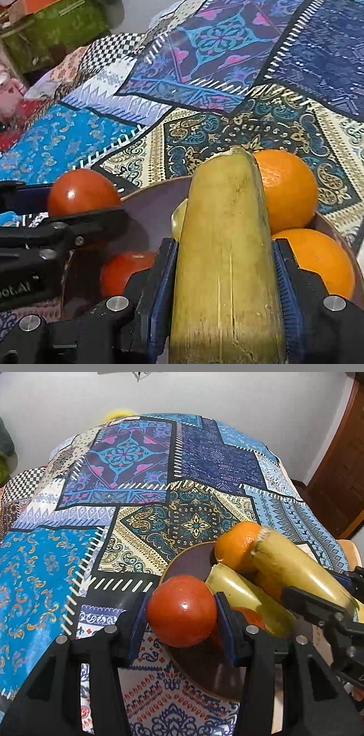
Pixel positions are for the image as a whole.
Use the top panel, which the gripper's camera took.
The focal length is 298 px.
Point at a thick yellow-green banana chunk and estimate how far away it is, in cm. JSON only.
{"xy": [227, 275], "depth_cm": 8.9}
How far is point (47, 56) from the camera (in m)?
1.18
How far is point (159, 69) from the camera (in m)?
0.40
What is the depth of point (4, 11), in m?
1.06
